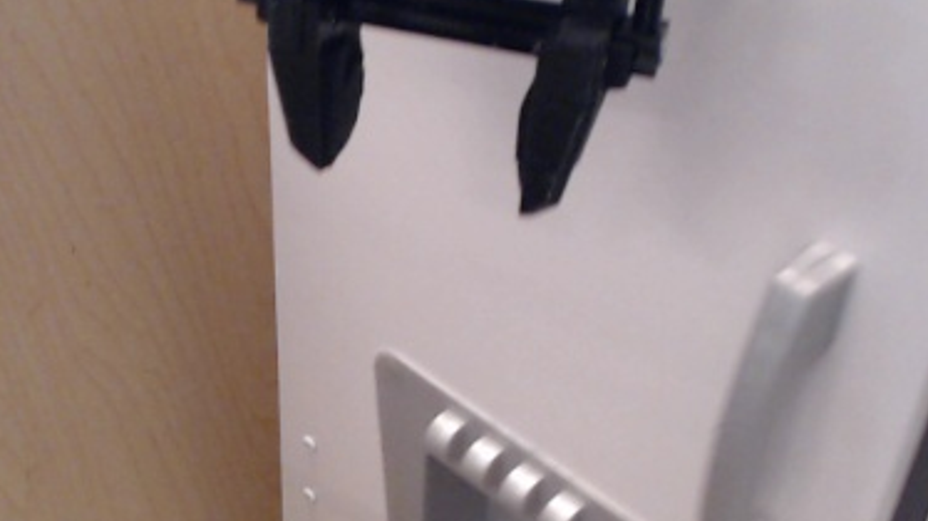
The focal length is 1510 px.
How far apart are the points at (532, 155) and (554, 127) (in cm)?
1.0
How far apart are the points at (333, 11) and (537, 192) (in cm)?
6.4
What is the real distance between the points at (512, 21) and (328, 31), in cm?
4.5
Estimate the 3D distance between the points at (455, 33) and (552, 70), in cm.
2.7
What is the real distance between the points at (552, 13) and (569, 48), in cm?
1.6
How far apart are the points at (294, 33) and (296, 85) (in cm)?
1.4
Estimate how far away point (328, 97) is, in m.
0.371
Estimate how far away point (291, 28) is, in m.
0.352
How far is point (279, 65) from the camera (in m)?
0.361
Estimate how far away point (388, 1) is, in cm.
34.8
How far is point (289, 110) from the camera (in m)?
0.369
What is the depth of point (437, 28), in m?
0.348
